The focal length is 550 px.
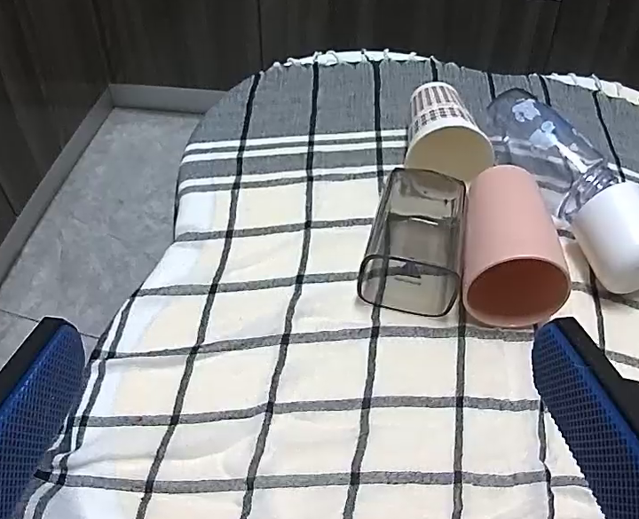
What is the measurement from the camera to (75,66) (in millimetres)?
1042

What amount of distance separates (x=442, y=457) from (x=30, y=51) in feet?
3.168

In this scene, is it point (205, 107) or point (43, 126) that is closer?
point (43, 126)

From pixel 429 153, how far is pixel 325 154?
10.3 cm

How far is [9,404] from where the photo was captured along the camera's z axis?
7.8 cm

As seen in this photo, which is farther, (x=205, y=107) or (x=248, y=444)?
(x=205, y=107)

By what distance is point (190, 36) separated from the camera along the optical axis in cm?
107.8

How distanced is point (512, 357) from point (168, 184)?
0.937 m

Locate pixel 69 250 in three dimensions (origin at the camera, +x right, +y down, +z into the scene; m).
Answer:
(-0.503, -0.005, 1.026)

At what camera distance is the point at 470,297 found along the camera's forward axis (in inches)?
14.42

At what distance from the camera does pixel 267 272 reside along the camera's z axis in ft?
1.325

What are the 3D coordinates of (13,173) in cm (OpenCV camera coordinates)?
(-58.1, -14.5, 91.2)

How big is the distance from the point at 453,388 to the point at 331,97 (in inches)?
12.73

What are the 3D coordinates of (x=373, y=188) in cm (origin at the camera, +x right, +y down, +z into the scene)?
(4.6, -6.0, 46.0)

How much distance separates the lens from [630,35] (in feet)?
2.933

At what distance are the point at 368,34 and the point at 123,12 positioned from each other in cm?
53.8

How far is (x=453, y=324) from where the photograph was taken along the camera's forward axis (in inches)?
14.93

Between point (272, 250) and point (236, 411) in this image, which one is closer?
point (236, 411)

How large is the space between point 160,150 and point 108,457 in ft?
3.300

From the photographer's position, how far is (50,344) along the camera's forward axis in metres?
0.094

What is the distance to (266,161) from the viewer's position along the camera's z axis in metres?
0.479

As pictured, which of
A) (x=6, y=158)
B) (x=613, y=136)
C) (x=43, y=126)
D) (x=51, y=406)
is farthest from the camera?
(x=43, y=126)

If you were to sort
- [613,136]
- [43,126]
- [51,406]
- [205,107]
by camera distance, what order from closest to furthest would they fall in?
[51,406], [613,136], [43,126], [205,107]
